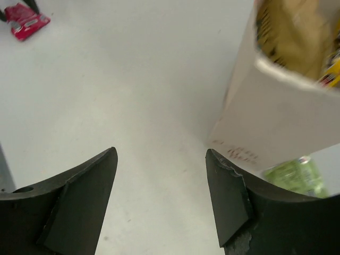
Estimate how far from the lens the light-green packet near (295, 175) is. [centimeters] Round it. Roughly 37 cm.
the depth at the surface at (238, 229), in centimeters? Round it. Roughly 8 cm.
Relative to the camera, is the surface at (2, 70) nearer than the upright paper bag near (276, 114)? No.
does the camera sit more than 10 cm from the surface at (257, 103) Yes.
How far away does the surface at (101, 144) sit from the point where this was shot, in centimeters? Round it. Roughly 41 cm.
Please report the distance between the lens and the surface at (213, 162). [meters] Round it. Roughly 0.13 m.
